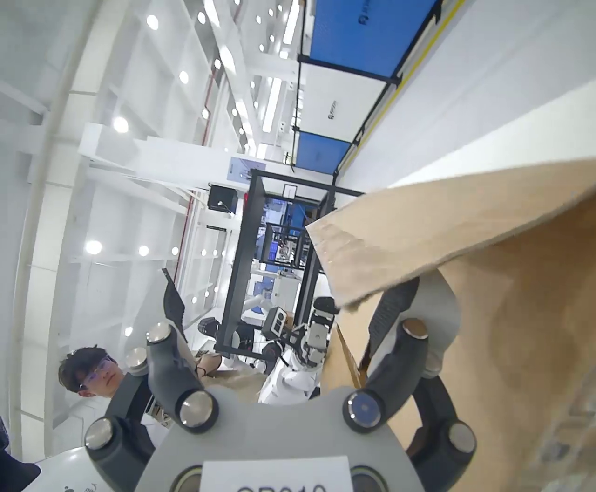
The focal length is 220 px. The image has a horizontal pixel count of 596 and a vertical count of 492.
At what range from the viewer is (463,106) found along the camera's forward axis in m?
1.32

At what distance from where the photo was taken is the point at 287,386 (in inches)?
21.68

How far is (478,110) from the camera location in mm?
1182

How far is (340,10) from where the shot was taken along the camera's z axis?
5.871 ft

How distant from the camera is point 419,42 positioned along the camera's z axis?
6.257ft

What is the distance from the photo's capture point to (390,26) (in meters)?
1.83

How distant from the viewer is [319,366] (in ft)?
1.57

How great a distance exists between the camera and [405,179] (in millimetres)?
631

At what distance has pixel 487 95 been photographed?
112.6cm
